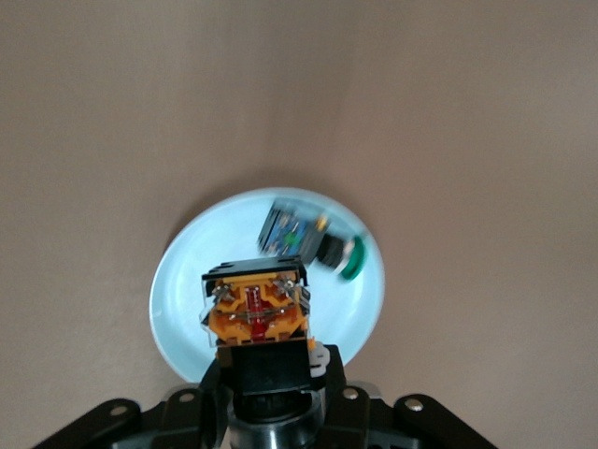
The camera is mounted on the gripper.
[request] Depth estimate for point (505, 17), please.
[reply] 10.9 inches
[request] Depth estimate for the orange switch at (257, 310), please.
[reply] 4.7 inches
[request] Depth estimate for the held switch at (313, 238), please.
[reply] 10.3 inches
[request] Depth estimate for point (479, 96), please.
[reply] 11.5 inches
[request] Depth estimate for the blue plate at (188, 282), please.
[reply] 11.1 inches
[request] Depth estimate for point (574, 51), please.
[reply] 11.8 inches
